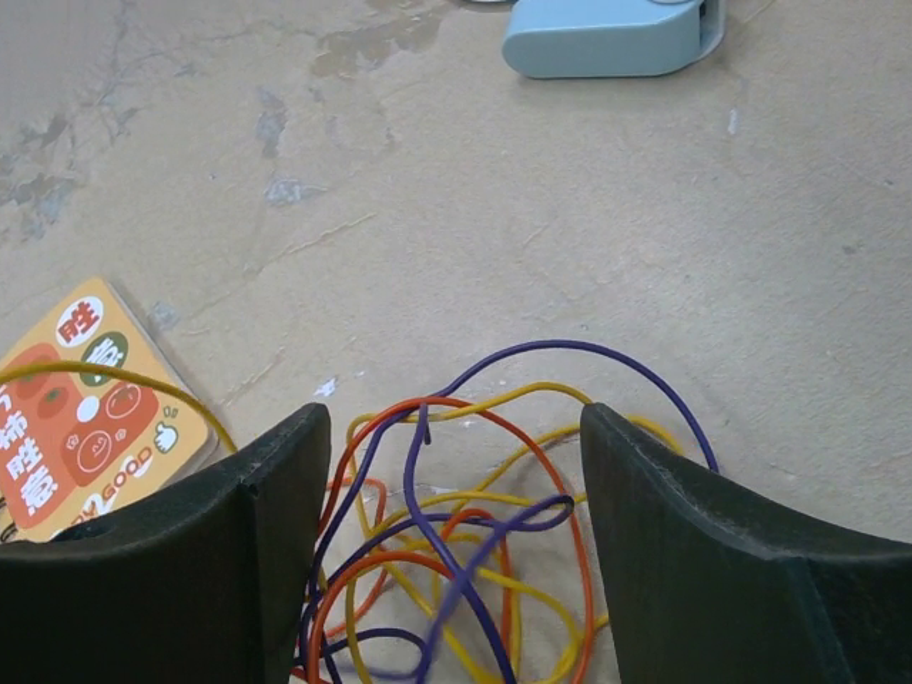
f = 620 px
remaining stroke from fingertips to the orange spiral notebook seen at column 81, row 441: 2.8 cm
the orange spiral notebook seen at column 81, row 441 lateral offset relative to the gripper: left: 13.1 cm
